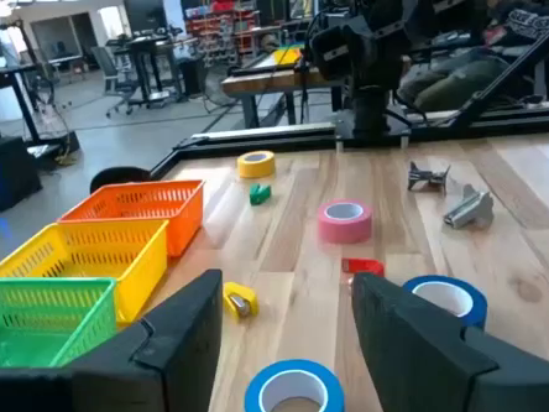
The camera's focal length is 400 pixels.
> If this image were displayed normally, would the orange basket at (166, 199) show up on the left or right half?
left
> Suppose a depth sensor read the pink roll at (344, 215) as exactly as far away as the blue roll at (289, 379), and the reading for the blue roll at (289, 379) was accurate. Was the reading for the pink roll at (344, 215) too low or too high?
too low
> To put the green basket at (15, 322) dead centre, is aiming the camera a bit more to the right the correct fix?
no
